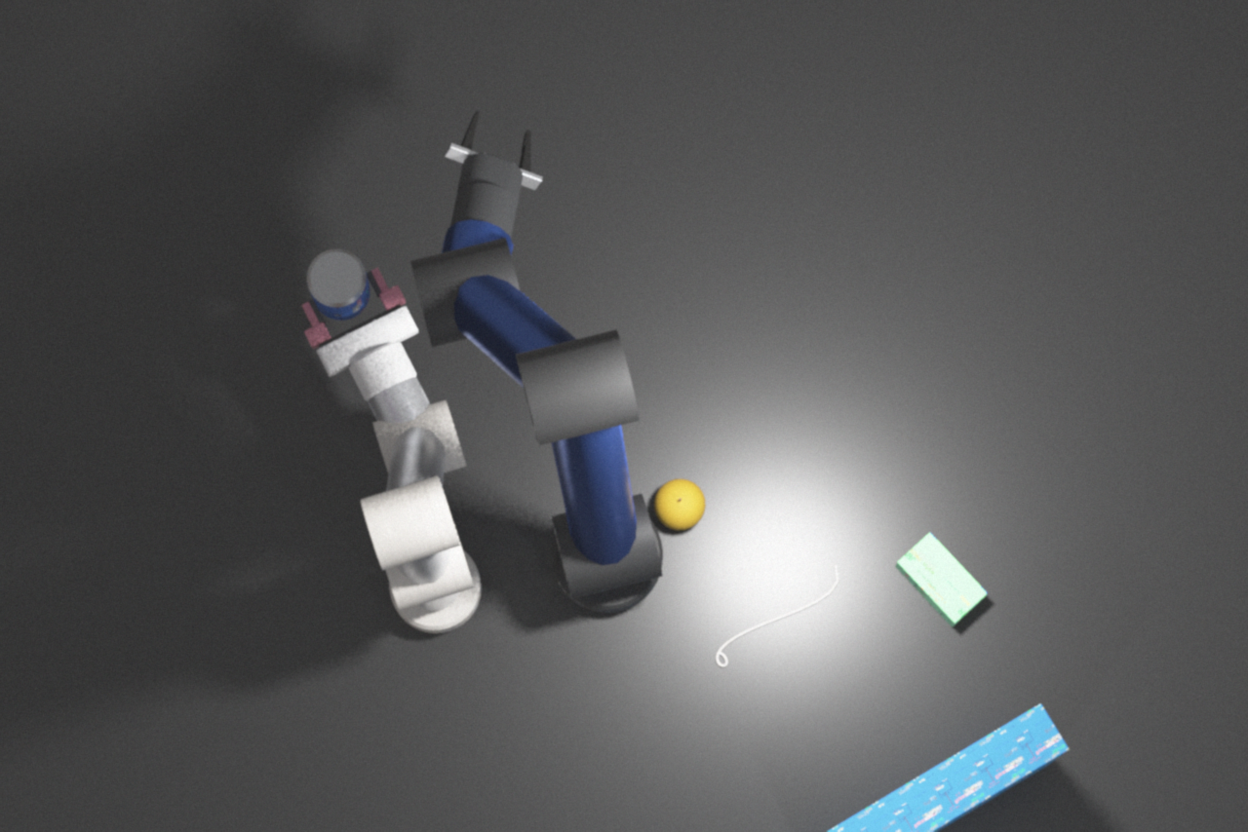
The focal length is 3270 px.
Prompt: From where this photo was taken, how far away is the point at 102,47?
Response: Approx. 3.93 m.

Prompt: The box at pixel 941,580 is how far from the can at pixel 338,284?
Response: Approx. 0.77 m.

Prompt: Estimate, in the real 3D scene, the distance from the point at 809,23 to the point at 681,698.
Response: Approx. 0.83 m.

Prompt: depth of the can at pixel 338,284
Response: Approx. 3.65 m.

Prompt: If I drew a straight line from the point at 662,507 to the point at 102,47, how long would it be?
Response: Approx. 0.88 m.

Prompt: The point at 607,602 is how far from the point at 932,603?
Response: Approx. 0.37 m.

